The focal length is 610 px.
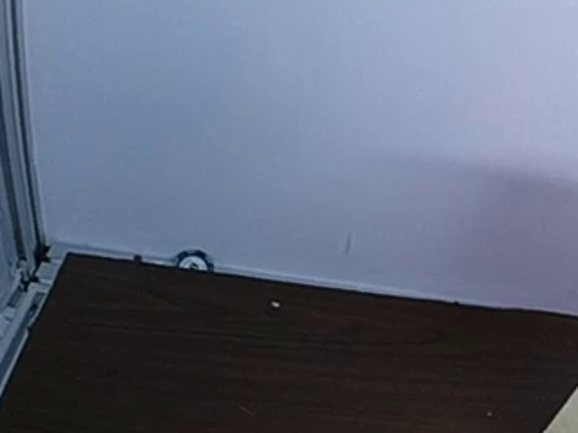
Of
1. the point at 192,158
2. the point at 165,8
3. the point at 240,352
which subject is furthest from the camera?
the point at 192,158

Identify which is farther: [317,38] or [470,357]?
[470,357]

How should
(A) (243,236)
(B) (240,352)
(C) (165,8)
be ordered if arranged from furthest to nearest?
1. (A) (243,236)
2. (B) (240,352)
3. (C) (165,8)

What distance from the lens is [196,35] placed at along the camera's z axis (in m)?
0.463

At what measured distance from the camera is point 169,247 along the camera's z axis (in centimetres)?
58.1

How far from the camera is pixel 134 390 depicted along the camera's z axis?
0.437 meters

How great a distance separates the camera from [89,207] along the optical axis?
562 mm

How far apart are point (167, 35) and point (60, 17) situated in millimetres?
92

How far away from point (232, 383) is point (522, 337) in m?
0.277

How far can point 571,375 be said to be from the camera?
0.502 meters

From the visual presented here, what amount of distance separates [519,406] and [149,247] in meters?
0.371

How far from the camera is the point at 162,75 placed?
48.3 centimetres

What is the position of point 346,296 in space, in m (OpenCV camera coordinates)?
(0.053, 0.073, 0.556)

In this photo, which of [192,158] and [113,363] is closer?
[113,363]

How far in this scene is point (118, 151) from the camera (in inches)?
20.67

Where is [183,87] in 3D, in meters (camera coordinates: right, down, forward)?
(-0.086, -0.106, 0.489)

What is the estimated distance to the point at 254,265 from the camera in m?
0.585

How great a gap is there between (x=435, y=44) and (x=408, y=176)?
120 mm

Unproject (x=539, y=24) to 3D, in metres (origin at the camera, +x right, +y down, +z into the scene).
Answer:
(0.194, -0.153, 0.435)

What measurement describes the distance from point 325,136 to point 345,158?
0.026 metres

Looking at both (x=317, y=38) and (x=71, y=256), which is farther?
(x=71, y=256)

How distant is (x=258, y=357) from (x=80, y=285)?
0.176 m

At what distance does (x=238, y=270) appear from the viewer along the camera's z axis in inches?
23.21
